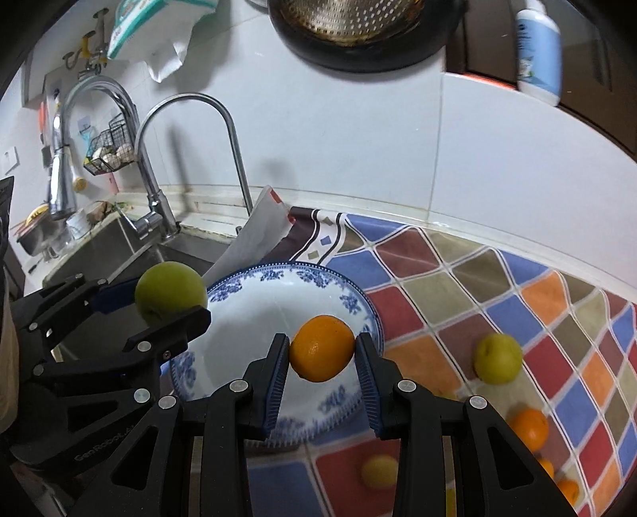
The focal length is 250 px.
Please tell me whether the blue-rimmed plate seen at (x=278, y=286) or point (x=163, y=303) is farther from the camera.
The blue-rimmed plate seen at (x=278, y=286)

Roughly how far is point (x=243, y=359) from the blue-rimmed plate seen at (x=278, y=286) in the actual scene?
0.100m

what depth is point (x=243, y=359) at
0.224m

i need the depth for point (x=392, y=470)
0.126m

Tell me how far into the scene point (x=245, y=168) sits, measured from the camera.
0.387m

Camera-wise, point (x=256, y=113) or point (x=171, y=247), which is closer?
Point (x=256, y=113)

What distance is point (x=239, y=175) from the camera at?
0.277m

